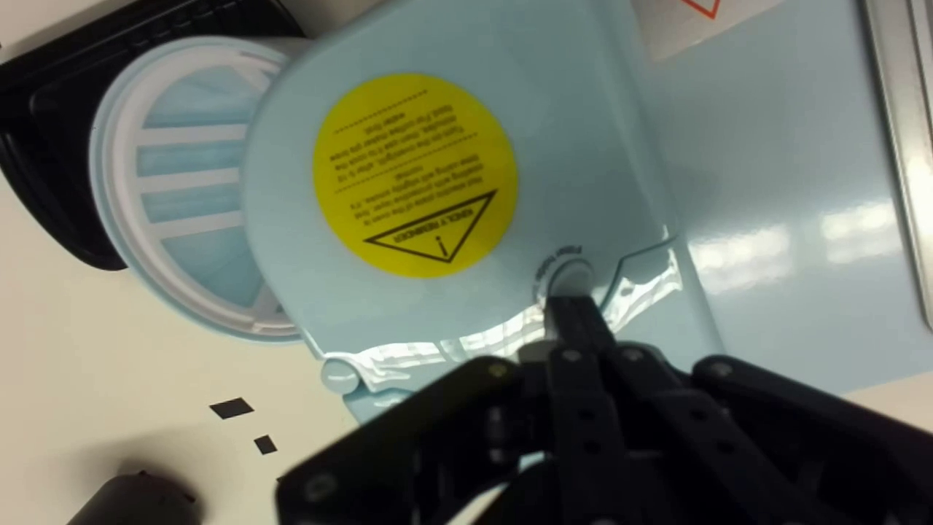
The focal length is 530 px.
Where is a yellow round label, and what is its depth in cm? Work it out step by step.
Position in the image: (412, 162)
Edges: (313, 175), (517, 175)
Size in pixels = 517 - 313 = 204 px
Real size: about 6.5 cm
Distance = focal length * real size / size in pixels = 530 * 6.5 / 204 = 16.9 cm
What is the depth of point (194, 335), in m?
0.47
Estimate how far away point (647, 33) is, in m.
0.15
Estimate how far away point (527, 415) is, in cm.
12.4
